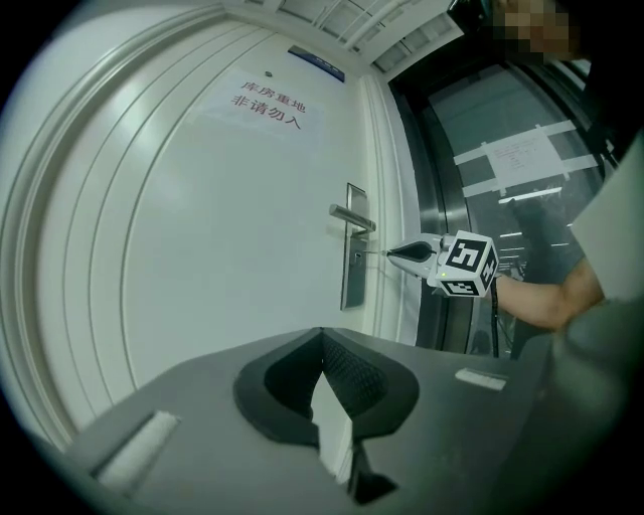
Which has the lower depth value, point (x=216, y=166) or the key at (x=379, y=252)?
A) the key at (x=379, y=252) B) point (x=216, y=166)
B
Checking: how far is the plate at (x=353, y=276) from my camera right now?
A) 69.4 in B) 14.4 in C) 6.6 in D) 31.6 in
B
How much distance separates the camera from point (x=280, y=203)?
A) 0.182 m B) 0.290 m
B
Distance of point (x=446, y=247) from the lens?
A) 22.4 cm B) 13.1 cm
A
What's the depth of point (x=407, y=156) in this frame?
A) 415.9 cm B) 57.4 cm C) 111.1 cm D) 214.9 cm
B
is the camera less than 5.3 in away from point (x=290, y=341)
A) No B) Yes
B
